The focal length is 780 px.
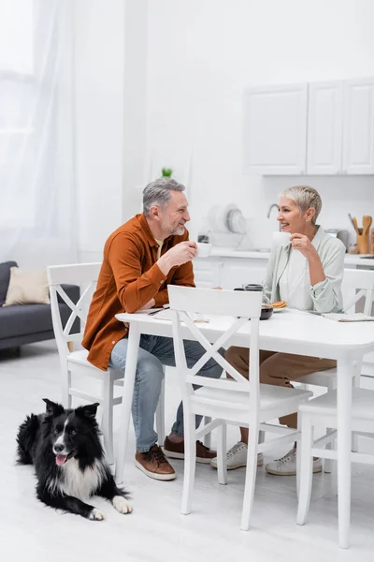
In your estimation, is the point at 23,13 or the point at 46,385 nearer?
the point at 46,385

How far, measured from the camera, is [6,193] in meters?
6.35

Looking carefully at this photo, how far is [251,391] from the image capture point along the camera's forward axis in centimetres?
264

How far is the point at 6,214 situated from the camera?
20.9 ft

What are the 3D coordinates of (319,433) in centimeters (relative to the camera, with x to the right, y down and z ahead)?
(65, 74, 381)

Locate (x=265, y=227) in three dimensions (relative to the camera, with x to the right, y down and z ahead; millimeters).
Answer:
(642, -442, 6398)

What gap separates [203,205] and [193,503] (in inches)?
162

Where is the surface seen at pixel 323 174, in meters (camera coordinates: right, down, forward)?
(1.03, -0.80, 5.87)

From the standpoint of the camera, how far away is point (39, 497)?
2.91 m

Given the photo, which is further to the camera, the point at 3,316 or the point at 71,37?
the point at 71,37

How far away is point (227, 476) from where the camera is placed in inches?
128

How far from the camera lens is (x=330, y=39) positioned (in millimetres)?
6020

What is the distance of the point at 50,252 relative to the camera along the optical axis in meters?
6.76

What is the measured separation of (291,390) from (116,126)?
4324 mm

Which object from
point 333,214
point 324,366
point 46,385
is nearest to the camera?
point 324,366

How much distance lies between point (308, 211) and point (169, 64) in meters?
3.92

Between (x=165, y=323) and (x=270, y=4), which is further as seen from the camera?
(x=270, y=4)

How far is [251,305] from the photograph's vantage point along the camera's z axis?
100 inches

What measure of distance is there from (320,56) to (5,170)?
2671mm

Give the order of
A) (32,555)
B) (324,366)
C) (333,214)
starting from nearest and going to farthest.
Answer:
(32,555), (324,366), (333,214)

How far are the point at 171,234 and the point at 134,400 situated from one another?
72 centimetres

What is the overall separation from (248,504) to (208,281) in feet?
11.7

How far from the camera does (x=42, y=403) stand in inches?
174
